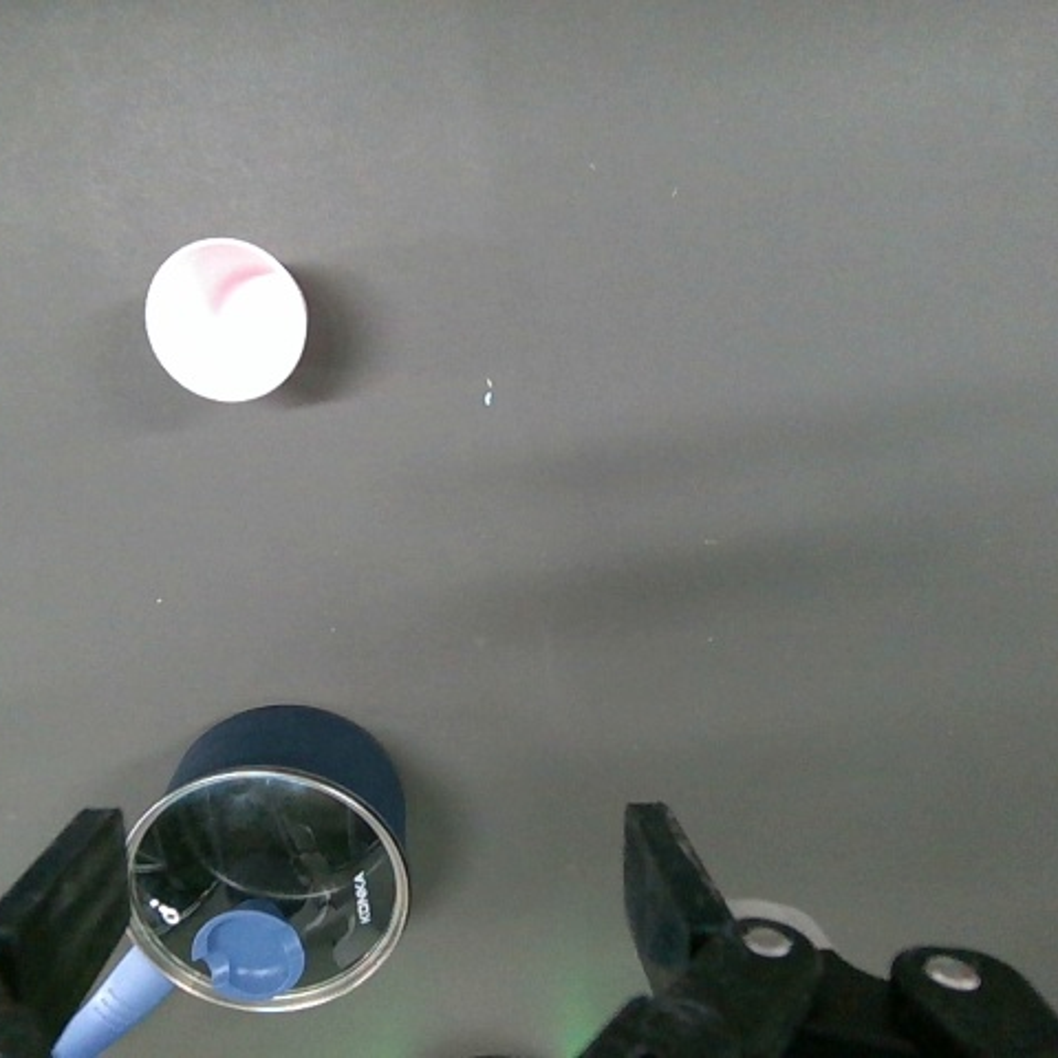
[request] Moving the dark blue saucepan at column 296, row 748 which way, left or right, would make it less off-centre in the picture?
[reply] right
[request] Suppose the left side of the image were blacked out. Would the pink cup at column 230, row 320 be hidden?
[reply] yes
